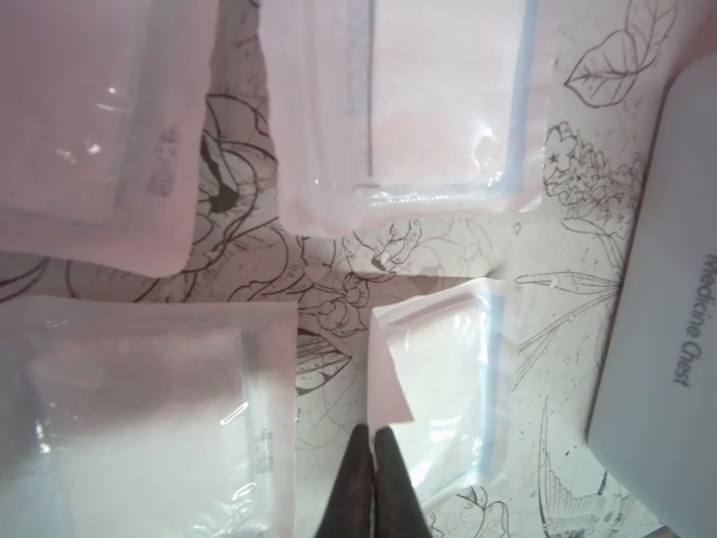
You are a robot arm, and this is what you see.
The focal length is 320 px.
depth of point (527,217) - 13 centimeters
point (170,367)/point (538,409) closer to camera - Point (170,367)
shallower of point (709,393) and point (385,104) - Point (385,104)
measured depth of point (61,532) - 10 centimeters
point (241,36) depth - 9 centimeters
